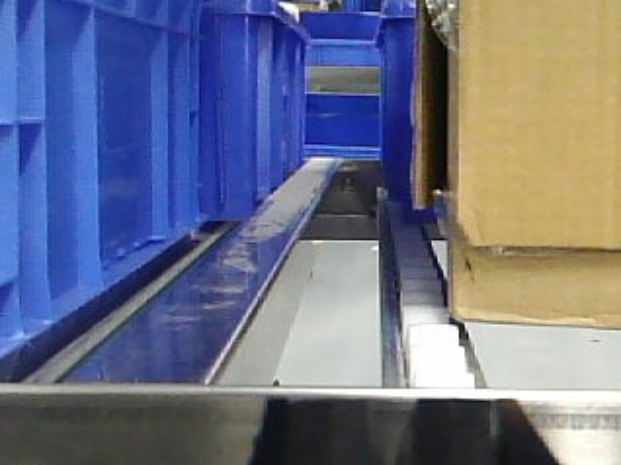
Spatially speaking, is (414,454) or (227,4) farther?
(227,4)

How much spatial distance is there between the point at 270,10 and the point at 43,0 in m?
0.373

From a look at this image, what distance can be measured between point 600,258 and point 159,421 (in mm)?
222

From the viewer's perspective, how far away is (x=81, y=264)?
1.422 ft

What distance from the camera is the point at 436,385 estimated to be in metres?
0.317

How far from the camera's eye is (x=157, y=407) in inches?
9.89

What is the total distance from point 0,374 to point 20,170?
0.238 feet

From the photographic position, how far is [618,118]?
387 millimetres

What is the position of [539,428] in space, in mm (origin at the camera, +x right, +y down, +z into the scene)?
(60, 51, 249)

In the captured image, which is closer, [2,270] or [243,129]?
[2,270]

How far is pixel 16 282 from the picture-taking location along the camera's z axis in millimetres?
357

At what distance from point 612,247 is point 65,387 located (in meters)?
0.241

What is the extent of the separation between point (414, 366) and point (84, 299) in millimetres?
148

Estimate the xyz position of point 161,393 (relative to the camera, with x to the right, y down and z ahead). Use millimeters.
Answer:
(-37, 41, 252)

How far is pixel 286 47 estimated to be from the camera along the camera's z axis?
2.707ft

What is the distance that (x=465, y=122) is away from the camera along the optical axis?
0.399m

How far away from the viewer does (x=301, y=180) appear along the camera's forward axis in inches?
35.55

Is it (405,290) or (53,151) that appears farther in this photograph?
(405,290)

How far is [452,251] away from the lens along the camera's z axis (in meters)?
0.420

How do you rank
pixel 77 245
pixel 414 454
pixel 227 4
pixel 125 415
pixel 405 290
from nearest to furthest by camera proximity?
pixel 414 454 → pixel 125 415 → pixel 77 245 → pixel 405 290 → pixel 227 4

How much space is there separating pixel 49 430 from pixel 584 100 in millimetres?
248

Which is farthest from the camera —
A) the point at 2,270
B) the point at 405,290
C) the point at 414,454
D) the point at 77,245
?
the point at 405,290

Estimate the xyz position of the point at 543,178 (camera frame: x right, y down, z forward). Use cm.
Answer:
(9.8, -2.2, 39.6)
